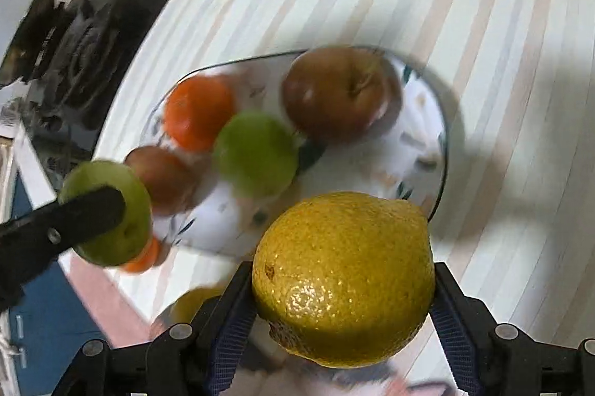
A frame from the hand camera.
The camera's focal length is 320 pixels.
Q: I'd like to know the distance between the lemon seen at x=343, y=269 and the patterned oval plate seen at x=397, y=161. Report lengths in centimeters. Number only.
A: 13.7
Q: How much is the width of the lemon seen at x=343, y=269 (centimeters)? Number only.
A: 5.6
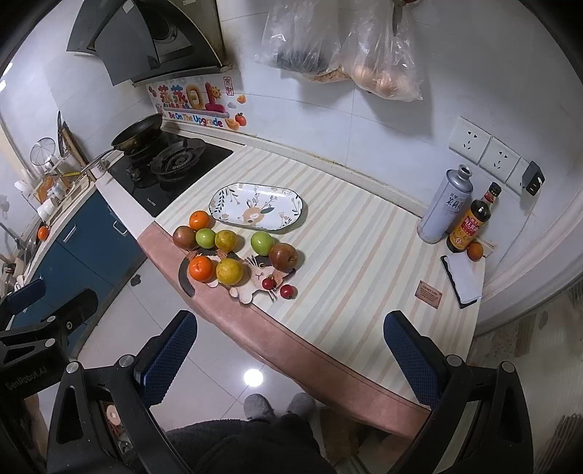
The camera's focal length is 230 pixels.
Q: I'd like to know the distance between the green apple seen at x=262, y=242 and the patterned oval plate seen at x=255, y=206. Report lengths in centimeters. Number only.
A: 16.2
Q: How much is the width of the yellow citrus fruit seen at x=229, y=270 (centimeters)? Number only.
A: 6.2
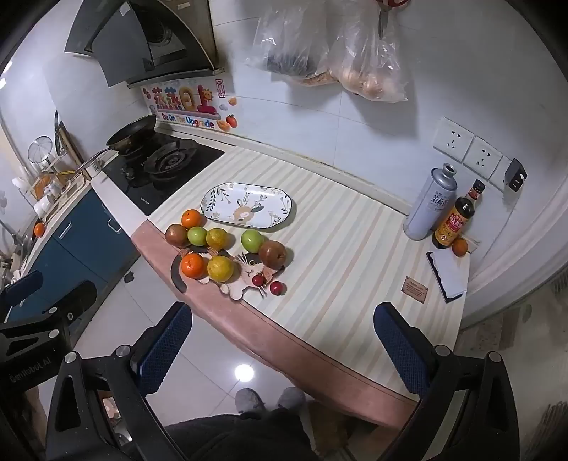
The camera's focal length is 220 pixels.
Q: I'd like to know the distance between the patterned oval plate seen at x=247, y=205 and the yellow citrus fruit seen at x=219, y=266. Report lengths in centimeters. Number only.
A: 23.5
